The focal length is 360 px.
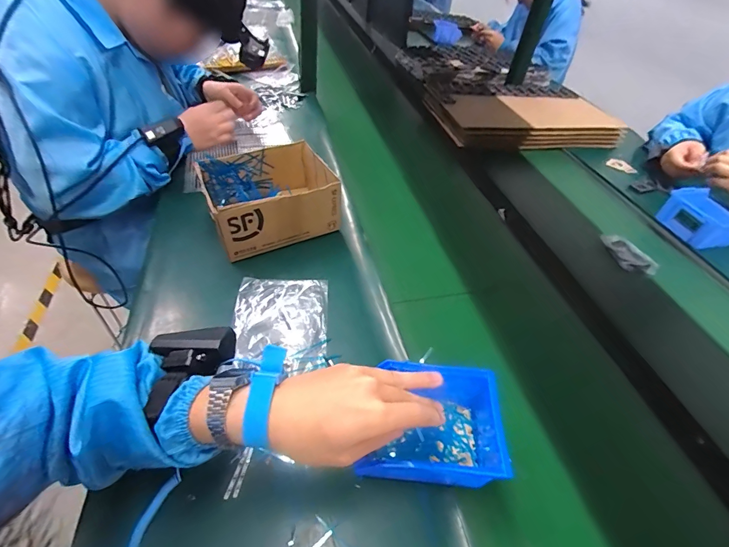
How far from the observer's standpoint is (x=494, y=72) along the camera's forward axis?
4.218ft

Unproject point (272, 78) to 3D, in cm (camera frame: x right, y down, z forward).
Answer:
(-28.9, -61.4, 114.6)

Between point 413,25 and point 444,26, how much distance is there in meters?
0.180

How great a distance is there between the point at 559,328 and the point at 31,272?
5.585ft

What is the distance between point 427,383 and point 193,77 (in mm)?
940

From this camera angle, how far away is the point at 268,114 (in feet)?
3.157

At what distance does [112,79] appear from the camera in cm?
64.1

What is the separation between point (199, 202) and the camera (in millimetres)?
677

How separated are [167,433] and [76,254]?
692 mm

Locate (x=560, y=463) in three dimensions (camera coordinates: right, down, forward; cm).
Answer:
(25.5, 24.7, 47.6)

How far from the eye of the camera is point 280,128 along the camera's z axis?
94.4cm

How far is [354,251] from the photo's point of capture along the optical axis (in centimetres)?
61.8

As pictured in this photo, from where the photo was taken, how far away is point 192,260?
1.980 ft

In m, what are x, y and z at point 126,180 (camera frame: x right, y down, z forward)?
(-0.412, -0.161, 0.630)

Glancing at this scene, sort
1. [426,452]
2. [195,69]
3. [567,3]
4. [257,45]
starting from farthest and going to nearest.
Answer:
[567,3]
[195,69]
[257,45]
[426,452]

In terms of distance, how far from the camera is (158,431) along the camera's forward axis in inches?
11.08

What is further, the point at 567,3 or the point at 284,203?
the point at 567,3

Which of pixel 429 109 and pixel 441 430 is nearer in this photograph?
pixel 441 430

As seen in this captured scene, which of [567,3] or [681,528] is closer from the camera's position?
[681,528]

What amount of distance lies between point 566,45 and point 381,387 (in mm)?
1737

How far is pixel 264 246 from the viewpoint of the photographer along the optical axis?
1.938ft

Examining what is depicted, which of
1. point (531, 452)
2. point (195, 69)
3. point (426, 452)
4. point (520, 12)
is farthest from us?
point (520, 12)

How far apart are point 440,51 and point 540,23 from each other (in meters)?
0.365
